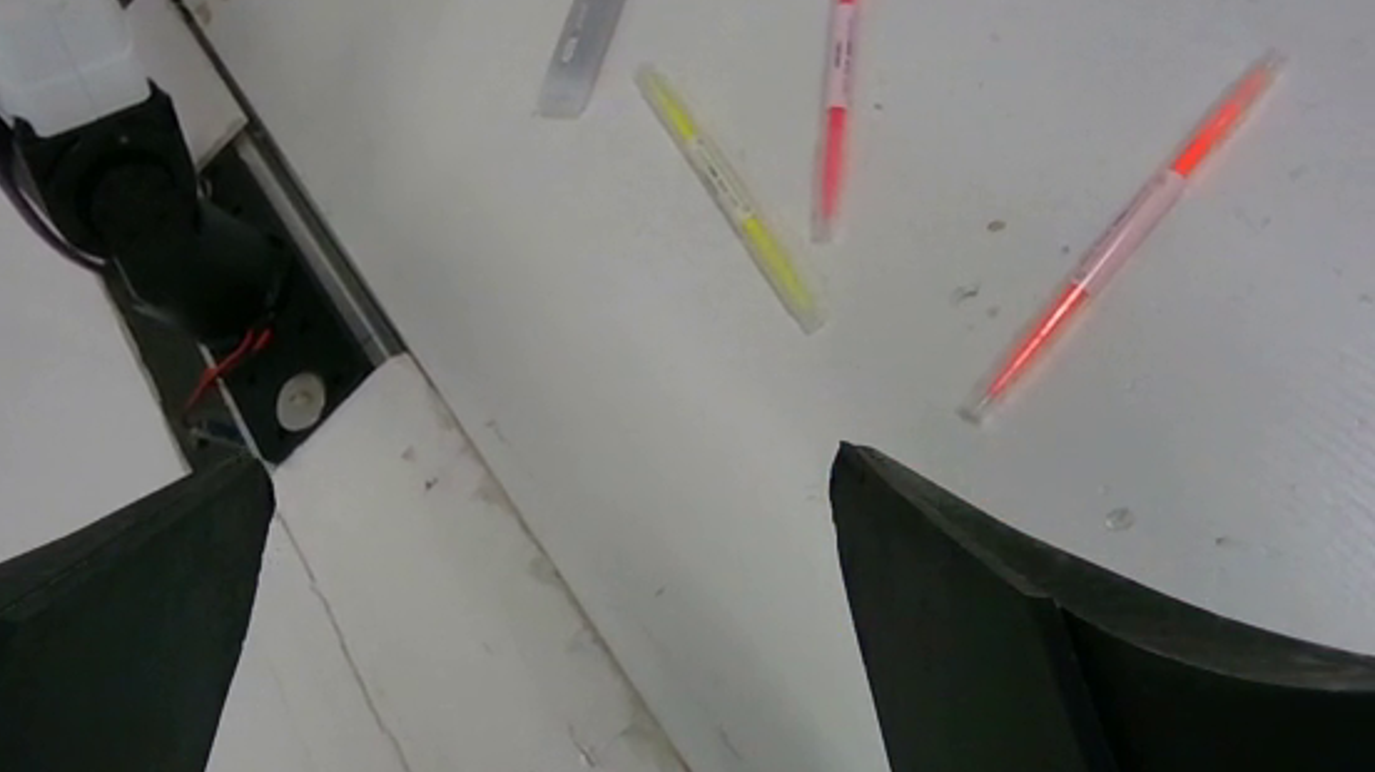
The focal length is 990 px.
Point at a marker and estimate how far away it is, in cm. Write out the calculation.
Position in the image: (1144, 212)
Endpoints: (967, 419), (1278, 55)
Size in the image = sqrt((1278 - 967)^2 + (419 - 55)^2) = 479 px
Actual size: about 15.6 cm
Distance = focal length * actual size / size in the image = 990 * 15.6 / 479 = 32.2 cm
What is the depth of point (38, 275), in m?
0.62
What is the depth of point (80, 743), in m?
0.09
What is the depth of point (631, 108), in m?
0.44
